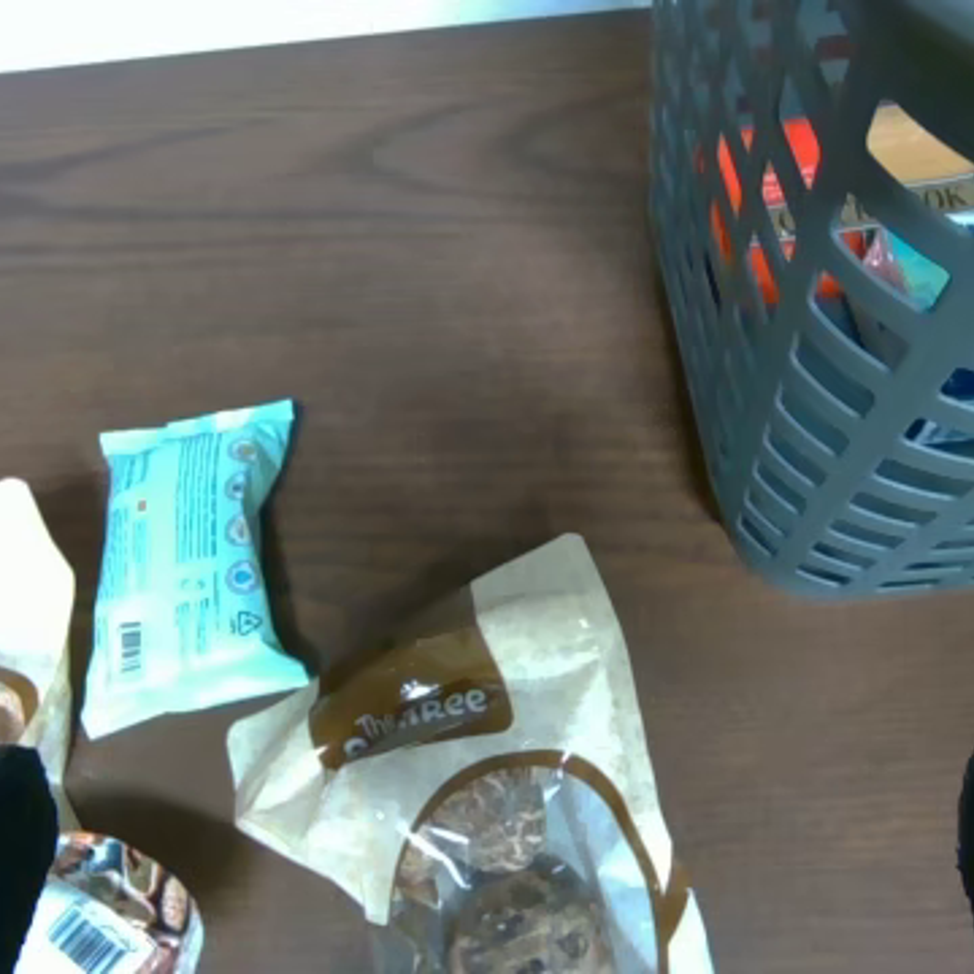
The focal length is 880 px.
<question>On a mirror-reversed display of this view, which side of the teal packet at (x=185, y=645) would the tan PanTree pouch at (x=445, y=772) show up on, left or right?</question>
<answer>left</answer>
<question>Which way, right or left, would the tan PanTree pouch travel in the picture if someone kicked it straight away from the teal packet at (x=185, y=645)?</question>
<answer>right</answer>
